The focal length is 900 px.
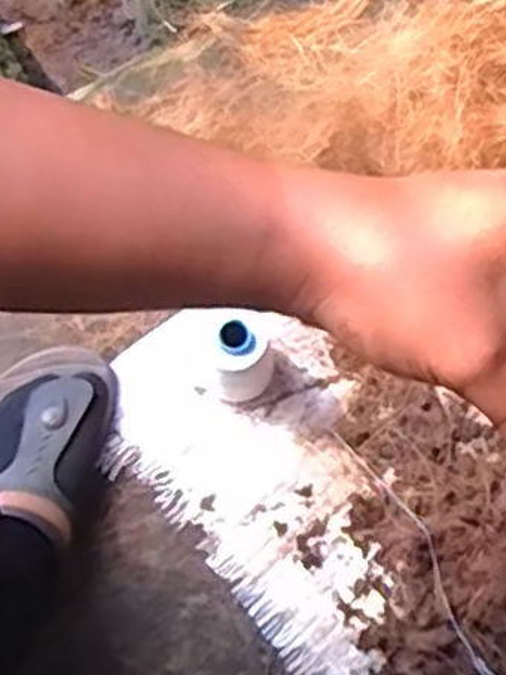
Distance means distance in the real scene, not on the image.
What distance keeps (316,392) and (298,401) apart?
16mm

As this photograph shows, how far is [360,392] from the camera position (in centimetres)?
72.8

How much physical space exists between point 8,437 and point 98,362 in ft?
0.285

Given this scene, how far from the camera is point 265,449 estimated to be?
73.0cm

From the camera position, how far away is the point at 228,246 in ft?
0.904

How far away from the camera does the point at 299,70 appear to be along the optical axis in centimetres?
80.1

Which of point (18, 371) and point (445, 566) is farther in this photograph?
point (18, 371)

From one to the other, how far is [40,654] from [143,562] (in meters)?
0.090

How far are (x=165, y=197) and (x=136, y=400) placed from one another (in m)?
0.498

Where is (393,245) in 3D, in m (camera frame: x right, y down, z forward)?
(0.044, -0.029, 0.278)

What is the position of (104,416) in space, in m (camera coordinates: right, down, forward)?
(-0.112, 0.057, 0.740)

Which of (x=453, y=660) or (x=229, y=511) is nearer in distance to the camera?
(x=453, y=660)

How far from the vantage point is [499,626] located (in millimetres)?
664

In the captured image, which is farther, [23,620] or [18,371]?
[18,371]

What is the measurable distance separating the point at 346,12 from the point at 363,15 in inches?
0.72

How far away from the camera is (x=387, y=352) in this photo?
0.288m

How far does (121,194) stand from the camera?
0.267m

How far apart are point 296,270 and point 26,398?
485mm

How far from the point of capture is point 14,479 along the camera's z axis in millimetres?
693

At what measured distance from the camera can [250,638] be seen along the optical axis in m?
0.697

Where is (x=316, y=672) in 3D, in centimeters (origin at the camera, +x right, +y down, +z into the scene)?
(4.8, 23.0, 68.2)
